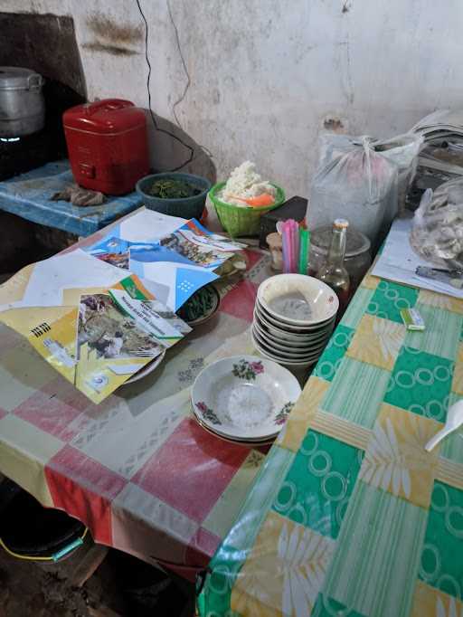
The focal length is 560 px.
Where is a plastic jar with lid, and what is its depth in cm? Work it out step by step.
Position in the image: (352, 252)
Edges: (310, 242), (371, 262)
Size in the image = √((371 - 310)² + (262 - 242)²) = 64 px
True size ≈ 15.5 cm
Distance from the camera = focal length · true size / size in the image = 560 · 15.5 / 64 = 135.6 cm
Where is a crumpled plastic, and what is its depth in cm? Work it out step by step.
Position in the image: (362, 181)
Edges: (307, 221), (421, 137)
Size in the image = √((421 - 307)² + (221 - 137)²) = 142 px
True size ≈ 36.2 cm
Distance from the camera = focal length · true size / size in the image = 560 · 36.2 / 142 = 142.8 cm
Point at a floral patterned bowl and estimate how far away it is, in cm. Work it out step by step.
Position in the image: (244, 397)
Edges: (192, 399), (299, 393)
Size in the image = √((299 - 192)² + (399 - 393)²) = 107 px
True size ≈ 21.6 cm
Distance from the camera = focal length · true size / size in the image = 560 · 21.6 / 107 = 113.0 cm
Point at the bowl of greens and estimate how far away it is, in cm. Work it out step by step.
Position in the image: (174, 194)
Edges: (136, 188), (205, 197)
Size in the image = √((205 - 136)² + (197 - 188)²) = 70 px
True size ≈ 22.3 cm
Distance from the camera = focal length · true size / size in the image = 560 · 22.3 / 70 = 178.4 cm
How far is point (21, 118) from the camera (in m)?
2.26
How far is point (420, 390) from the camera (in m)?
1.02
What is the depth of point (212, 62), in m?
2.05
